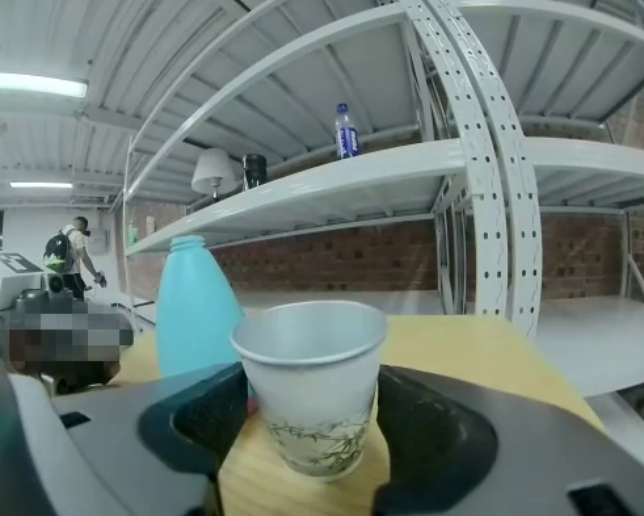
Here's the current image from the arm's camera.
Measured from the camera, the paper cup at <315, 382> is 6.2 cm away.
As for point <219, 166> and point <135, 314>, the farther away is point <135, 314>.
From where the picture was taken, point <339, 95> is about 62.7 cm away.
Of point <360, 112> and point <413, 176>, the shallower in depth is point <413, 176>.
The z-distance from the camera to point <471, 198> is 26.9 cm.
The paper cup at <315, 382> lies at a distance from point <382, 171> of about 33.6 cm.
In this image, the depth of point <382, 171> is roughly 31.8 cm.
